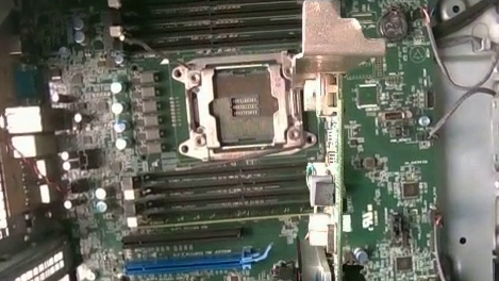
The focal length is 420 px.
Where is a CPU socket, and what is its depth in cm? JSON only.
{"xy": [245, 106], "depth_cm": 31.1}
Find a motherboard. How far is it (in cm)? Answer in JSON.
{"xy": [204, 164], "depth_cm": 31.4}
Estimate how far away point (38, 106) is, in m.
0.28
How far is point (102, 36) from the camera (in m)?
0.31
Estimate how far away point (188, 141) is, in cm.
31.4
